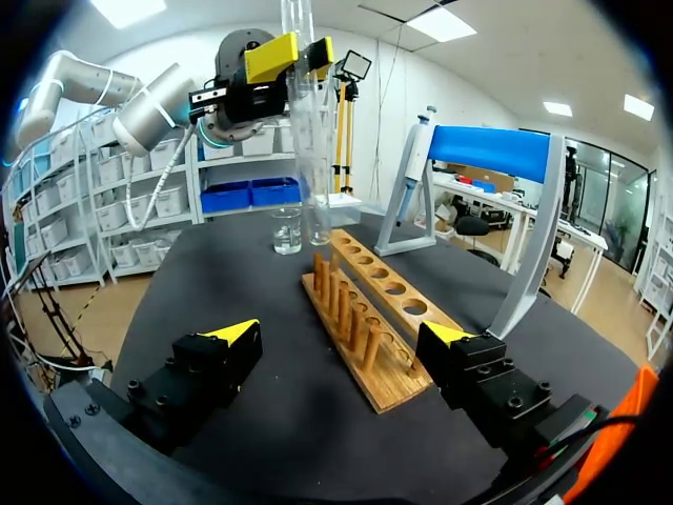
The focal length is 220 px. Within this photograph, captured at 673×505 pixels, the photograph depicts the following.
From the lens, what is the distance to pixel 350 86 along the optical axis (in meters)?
1.60

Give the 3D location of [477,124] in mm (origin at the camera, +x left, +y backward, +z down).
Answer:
(-2543, -3085, -2252)

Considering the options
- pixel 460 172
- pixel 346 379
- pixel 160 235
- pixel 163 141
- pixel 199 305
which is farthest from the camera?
pixel 460 172

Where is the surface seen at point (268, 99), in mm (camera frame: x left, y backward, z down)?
(69, -171, -141)

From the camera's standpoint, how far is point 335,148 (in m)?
1.82

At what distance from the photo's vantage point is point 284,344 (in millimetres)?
236

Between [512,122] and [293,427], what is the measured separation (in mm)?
6259

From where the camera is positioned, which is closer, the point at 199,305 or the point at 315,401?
the point at 315,401

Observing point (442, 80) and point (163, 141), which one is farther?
point (442, 80)

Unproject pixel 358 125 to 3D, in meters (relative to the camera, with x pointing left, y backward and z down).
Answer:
(-0.199, -2.323, -1.406)

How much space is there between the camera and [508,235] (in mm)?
2903

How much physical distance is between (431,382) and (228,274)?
1.199ft

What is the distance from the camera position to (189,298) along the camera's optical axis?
0.29 meters

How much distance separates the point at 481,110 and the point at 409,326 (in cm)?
467.8

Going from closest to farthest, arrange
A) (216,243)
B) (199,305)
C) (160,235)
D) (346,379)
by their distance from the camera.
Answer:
(346,379) < (199,305) < (216,243) < (160,235)

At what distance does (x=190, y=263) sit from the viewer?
1.298 ft

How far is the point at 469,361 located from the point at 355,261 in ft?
0.64

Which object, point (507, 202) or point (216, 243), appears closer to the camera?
point (216, 243)

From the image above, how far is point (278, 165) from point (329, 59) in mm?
2309

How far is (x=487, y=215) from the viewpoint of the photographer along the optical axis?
2.78 meters

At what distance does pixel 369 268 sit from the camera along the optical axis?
0.767 feet

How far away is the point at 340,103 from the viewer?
1526mm

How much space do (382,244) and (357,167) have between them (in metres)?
2.28
